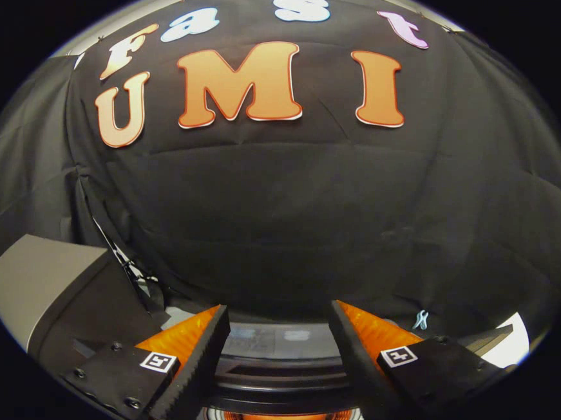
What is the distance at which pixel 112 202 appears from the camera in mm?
716

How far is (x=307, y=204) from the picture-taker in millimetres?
658

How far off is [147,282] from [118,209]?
509 millimetres

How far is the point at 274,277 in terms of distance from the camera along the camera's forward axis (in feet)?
2.608

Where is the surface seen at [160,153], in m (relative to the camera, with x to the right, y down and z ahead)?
(-0.405, -0.227, 0.596)

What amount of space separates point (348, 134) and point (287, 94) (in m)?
0.228

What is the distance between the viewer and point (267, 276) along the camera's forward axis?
796 mm

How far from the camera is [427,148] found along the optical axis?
0.547 metres

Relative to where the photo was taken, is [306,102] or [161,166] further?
[161,166]

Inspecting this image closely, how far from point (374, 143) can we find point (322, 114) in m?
0.190

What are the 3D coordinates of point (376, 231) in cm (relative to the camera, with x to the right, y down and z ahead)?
(34.4, 8.6, 68.5)

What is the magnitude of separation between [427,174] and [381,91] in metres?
0.362

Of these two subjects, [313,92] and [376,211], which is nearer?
[313,92]

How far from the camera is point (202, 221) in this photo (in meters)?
0.706

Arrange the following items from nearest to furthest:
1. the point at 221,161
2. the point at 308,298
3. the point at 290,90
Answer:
the point at 290,90 < the point at 221,161 < the point at 308,298

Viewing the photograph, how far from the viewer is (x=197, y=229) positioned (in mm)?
724

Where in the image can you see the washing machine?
(281, 381)

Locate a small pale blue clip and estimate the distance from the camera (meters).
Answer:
(420, 320), 0.818 meters

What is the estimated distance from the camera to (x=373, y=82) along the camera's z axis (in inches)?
18.69
